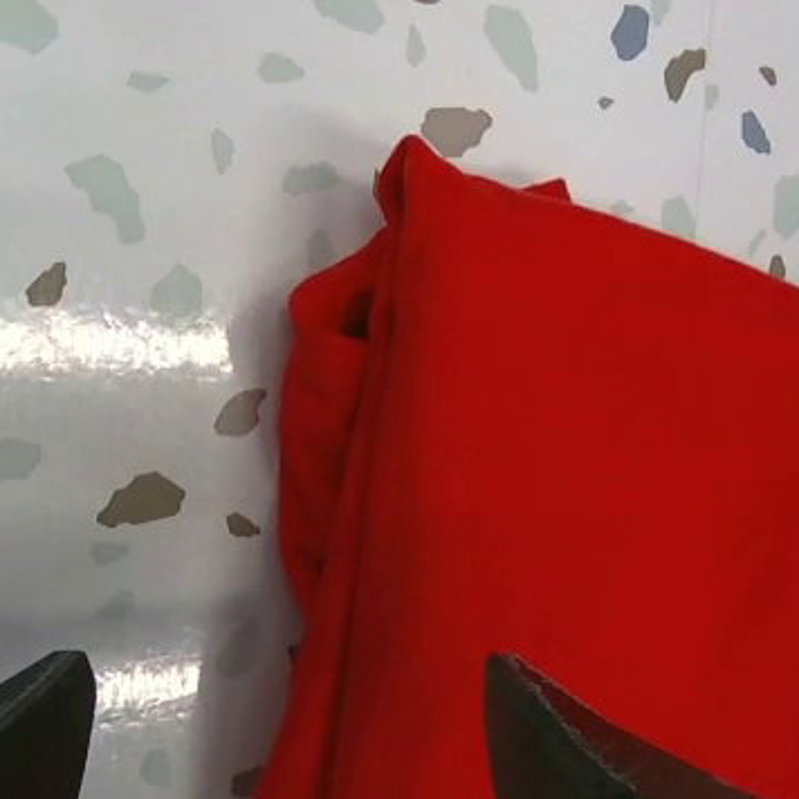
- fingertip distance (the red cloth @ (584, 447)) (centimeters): 10.5
